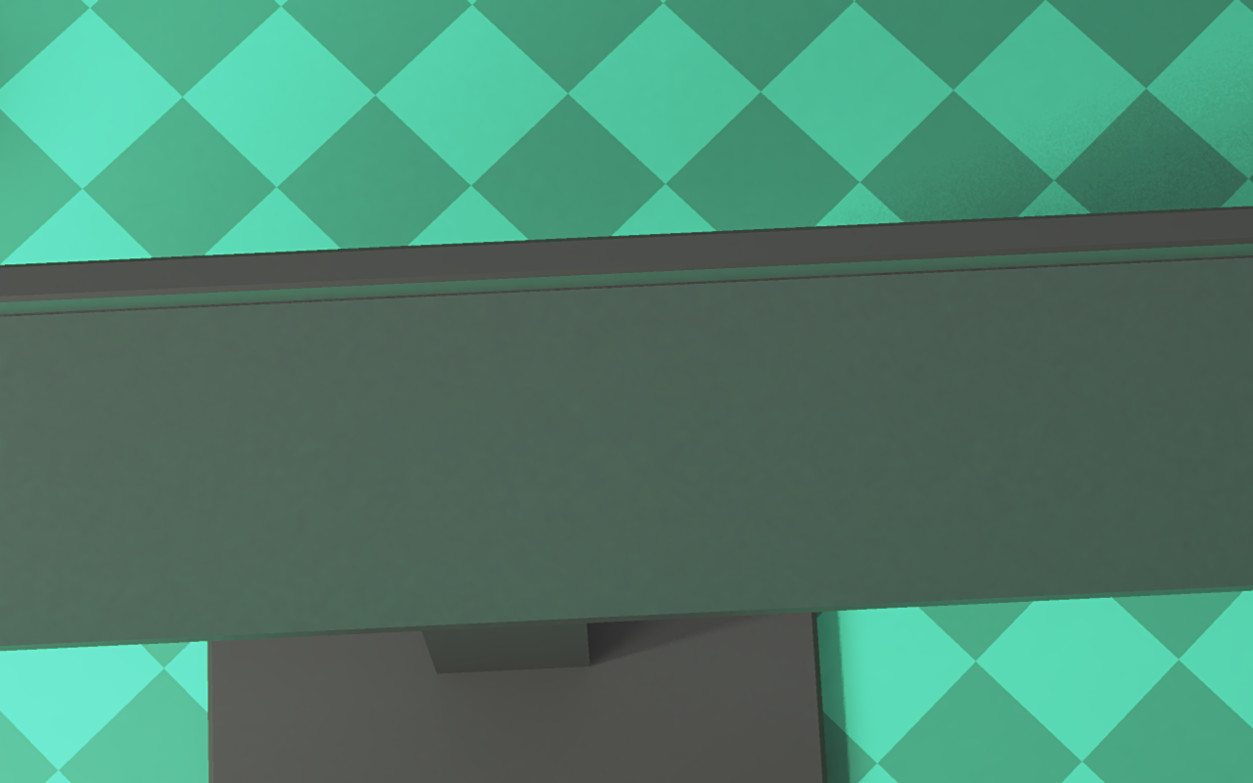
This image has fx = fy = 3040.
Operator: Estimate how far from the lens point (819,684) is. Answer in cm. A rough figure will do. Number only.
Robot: 109
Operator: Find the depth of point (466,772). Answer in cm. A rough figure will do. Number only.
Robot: 108
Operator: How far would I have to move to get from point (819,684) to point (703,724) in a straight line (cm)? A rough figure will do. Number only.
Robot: 4
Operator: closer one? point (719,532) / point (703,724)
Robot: point (719,532)
